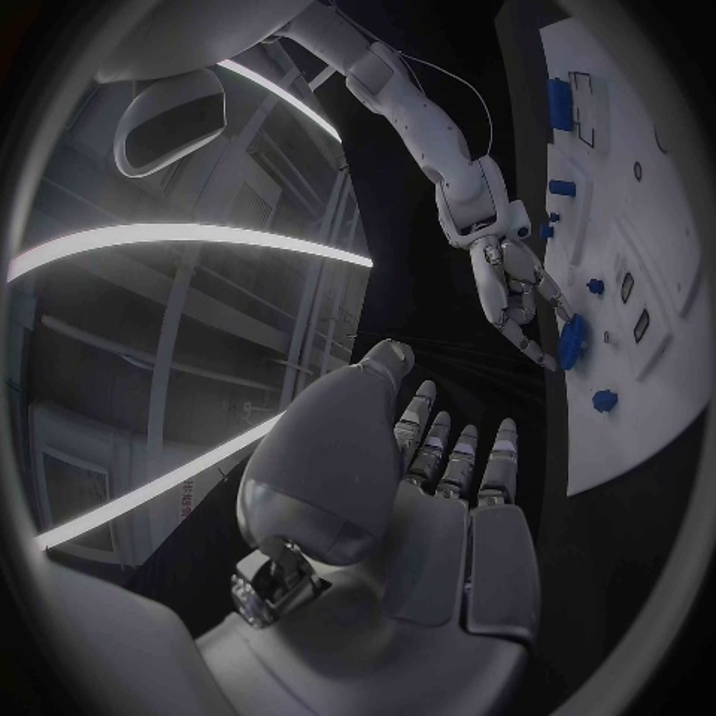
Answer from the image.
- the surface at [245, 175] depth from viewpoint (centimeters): 205.3
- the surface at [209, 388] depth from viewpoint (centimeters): 204.9
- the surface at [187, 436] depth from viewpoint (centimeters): 182.9
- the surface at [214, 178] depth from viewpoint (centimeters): 174.5
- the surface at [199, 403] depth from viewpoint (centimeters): 194.9
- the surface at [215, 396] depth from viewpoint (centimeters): 210.6
